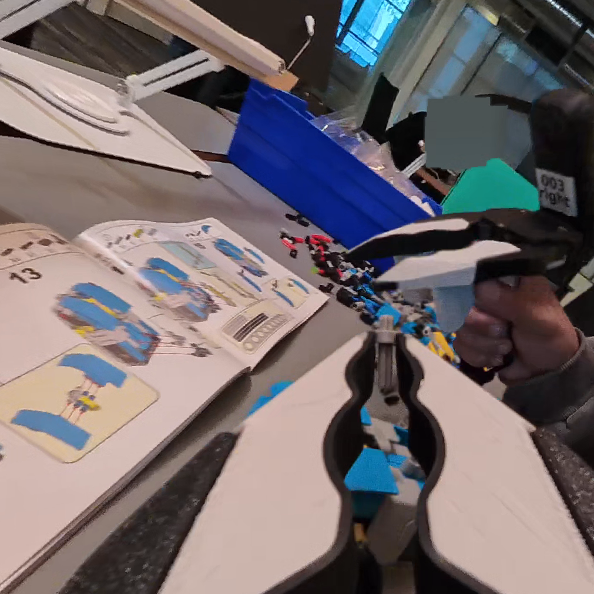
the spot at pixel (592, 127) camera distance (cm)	29.3
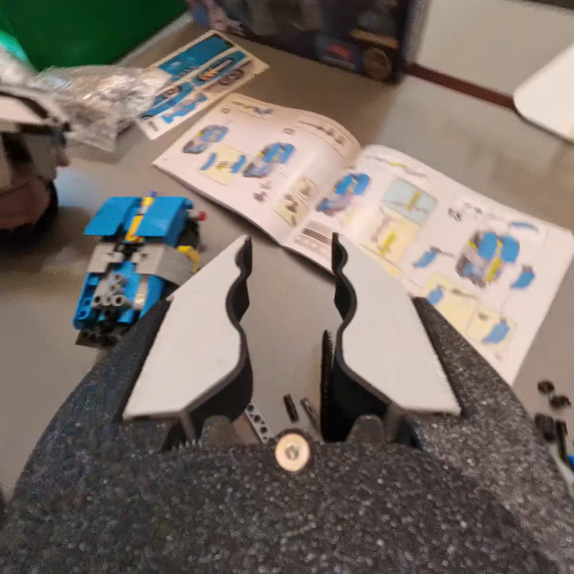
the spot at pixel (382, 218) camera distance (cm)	22.8
